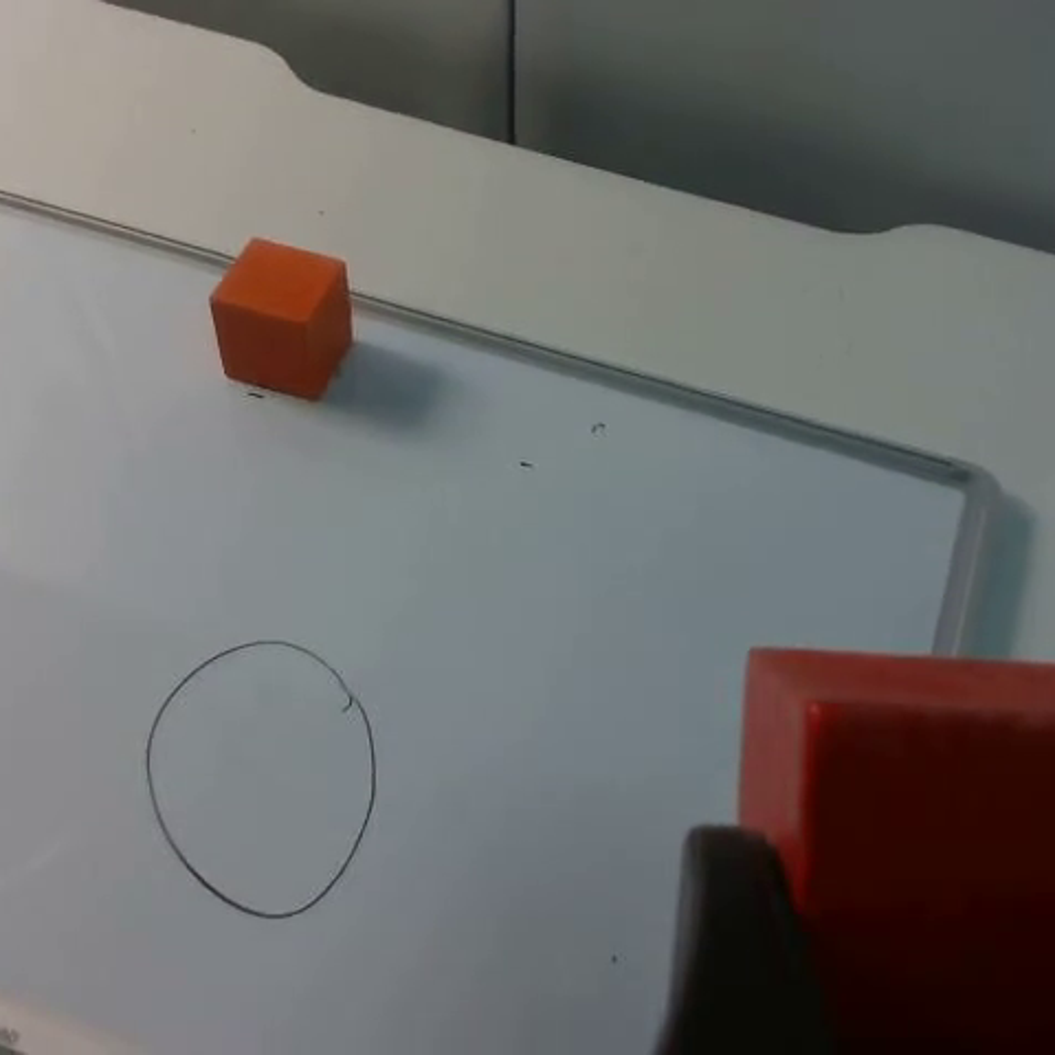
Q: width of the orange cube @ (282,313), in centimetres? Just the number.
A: 7.2
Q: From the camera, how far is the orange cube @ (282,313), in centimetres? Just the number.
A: 61.8
